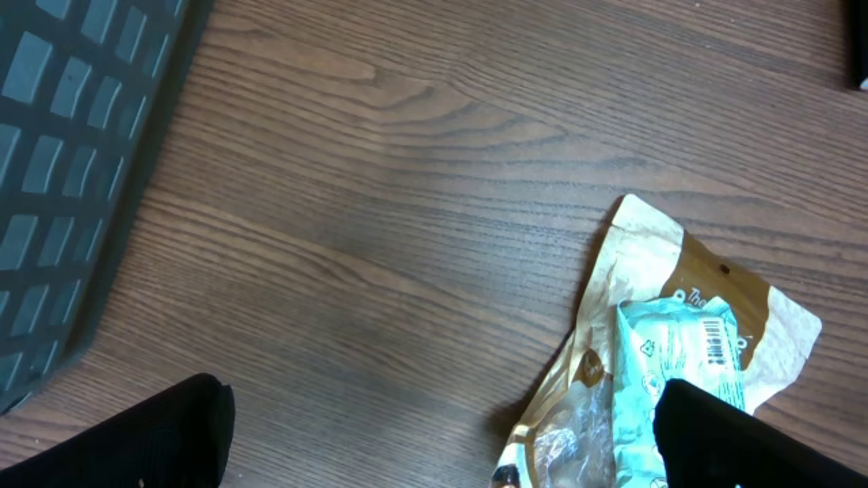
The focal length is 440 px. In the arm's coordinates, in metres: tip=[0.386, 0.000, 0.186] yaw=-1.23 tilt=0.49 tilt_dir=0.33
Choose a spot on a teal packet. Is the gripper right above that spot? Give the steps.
Teal packet: pixel (676, 338)
Spot straight below the gripper: (433, 306)
Offset right in the picture ≈ 0.133 m
Offset up in the picture ≈ -0.012 m
Picture right, in the arm's axes = (cos(yaw), sin(yaw)) = (cos(-1.23), sin(-1.23)) = (0.334, -0.942)
Picture up, in the arm's axes = (-sin(yaw), cos(yaw)) = (0.942, 0.334)
Move = offset right × picture right + offset up × picture up = 0.133 × (0.334, -0.942) + (-0.012) × (0.942, 0.334) = (0.033, -0.129) m
Target = tip + move = (0.386, 0.000) + (0.033, -0.129) = (0.419, -0.129) m
Distance to move = √(0.033² + (-0.129)²) = 0.133 m
Lined up (within 0.02 m)? 0.133 ≥ 0.02, so no
